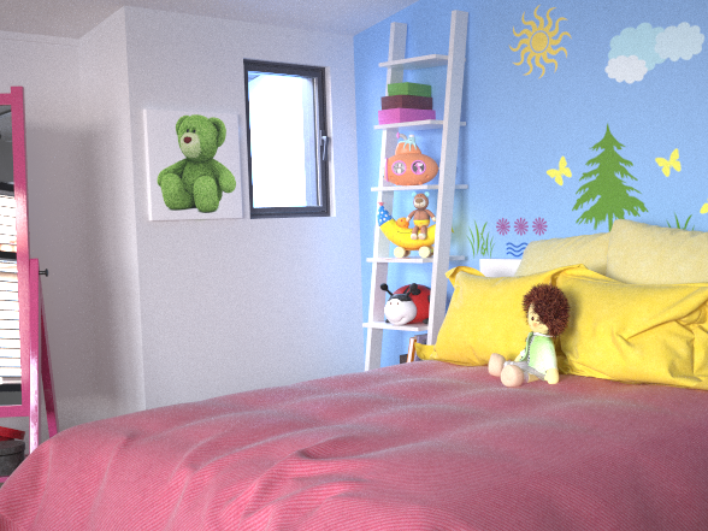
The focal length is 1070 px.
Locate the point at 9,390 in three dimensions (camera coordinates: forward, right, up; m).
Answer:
(3.77, -1.19, -0.43)

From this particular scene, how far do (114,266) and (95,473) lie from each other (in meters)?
1.73

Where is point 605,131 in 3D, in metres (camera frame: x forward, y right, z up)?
(4.08, 0.97, 0.52)

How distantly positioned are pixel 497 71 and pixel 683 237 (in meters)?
1.25

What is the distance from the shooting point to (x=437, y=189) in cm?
468

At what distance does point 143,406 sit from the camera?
14.3 feet

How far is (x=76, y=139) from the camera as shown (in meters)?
4.54

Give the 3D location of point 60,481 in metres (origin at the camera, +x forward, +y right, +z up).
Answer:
(2.89, -0.78, -0.57)

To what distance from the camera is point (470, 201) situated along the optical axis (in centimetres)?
461

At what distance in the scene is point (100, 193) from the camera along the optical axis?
449 cm

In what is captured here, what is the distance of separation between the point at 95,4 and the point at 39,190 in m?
0.79

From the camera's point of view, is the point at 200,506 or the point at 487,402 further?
the point at 487,402

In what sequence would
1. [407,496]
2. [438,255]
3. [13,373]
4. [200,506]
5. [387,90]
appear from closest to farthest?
1. [407,496]
2. [200,506]
3. [13,373]
4. [438,255]
5. [387,90]

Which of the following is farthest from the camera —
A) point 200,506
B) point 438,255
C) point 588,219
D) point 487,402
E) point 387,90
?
point 387,90

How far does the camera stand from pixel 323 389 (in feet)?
11.2

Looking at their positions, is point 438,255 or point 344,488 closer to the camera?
point 344,488

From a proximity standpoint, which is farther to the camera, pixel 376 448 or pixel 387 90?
pixel 387 90

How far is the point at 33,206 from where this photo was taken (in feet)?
14.5

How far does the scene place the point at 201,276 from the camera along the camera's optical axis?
4.53 meters

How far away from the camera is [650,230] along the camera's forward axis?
144 inches

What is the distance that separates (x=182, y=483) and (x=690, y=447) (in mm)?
1298

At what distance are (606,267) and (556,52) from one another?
0.97 metres

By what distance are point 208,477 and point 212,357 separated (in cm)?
205
